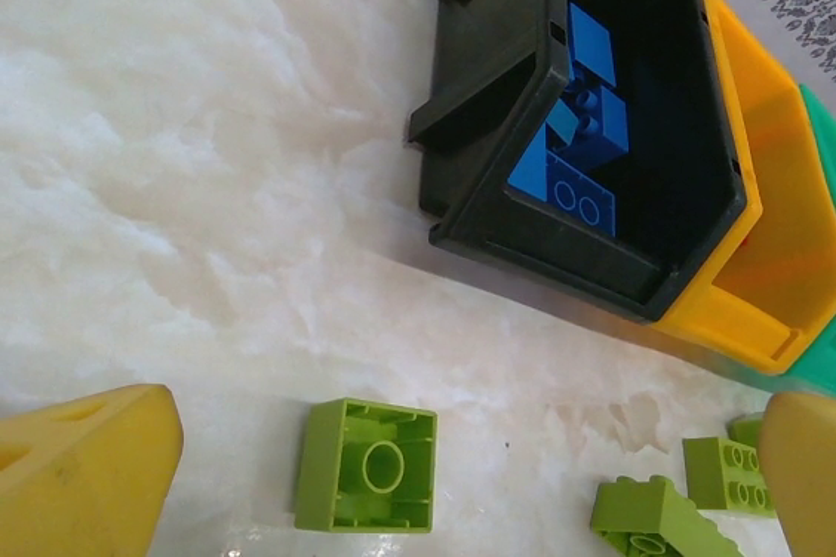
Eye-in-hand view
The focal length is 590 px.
The separation between the fingertips and the black bin near (x=489, y=111) measures 13cm.
